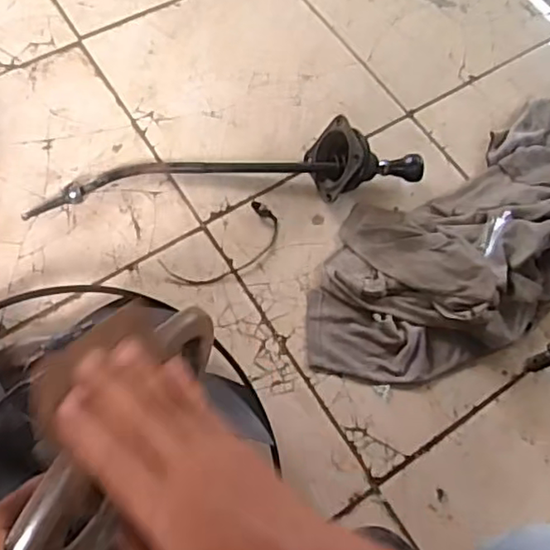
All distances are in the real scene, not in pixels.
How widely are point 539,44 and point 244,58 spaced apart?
53.1cm

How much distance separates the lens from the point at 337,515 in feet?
2.541

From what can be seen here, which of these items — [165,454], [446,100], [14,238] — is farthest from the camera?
[446,100]

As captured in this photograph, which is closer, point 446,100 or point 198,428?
point 198,428

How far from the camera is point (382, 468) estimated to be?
80.3cm

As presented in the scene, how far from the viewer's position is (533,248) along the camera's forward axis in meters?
0.880

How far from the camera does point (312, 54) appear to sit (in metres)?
1.006

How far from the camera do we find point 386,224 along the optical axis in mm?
922

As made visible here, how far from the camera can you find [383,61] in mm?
1024

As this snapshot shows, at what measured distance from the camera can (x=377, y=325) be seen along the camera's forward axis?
85.8 centimetres

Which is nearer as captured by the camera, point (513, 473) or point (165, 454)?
point (165, 454)

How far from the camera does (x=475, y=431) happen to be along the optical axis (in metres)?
0.839

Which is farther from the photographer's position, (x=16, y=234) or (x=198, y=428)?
(x=16, y=234)

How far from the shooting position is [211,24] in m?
0.992

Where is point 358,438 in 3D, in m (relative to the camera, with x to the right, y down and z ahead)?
(0.098, 0.197, 0.812)

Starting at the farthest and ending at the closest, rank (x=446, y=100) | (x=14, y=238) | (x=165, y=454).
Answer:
1. (x=446, y=100)
2. (x=14, y=238)
3. (x=165, y=454)

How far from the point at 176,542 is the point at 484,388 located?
629 mm

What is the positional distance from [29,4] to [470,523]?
1.000 metres

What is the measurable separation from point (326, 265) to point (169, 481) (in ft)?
1.916

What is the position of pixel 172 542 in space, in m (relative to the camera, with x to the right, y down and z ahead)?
(-0.054, 0.131, 0.320)

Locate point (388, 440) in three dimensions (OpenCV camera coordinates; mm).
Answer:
(134, 198, 814)

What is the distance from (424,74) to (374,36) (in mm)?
109

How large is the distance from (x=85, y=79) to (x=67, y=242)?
285 millimetres
